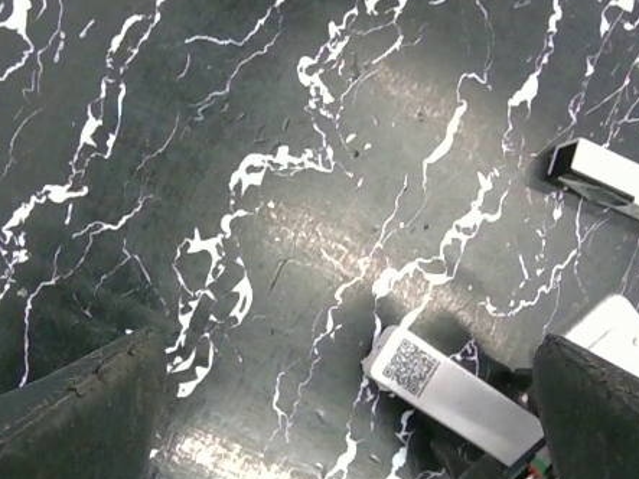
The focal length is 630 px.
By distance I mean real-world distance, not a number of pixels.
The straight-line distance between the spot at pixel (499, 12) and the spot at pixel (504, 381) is 24.5 cm.
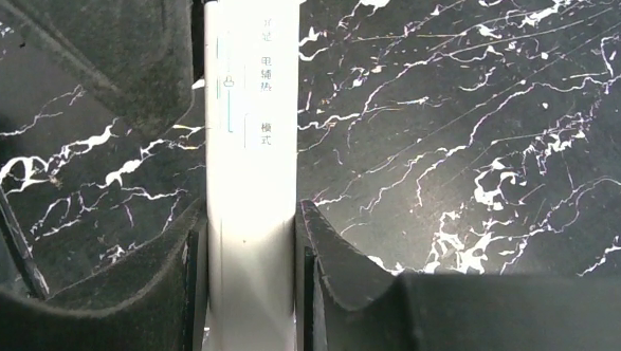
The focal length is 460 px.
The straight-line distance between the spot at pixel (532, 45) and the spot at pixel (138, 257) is 41.9 cm.
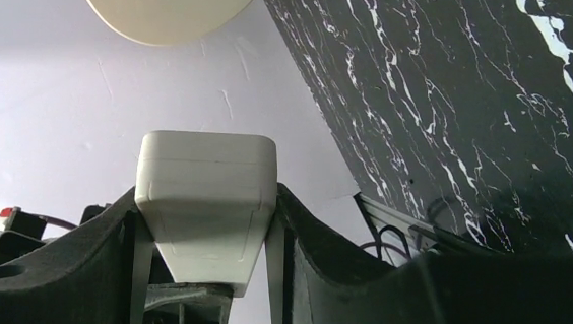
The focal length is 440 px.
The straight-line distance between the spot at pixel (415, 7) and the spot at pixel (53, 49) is 66.6 cm.
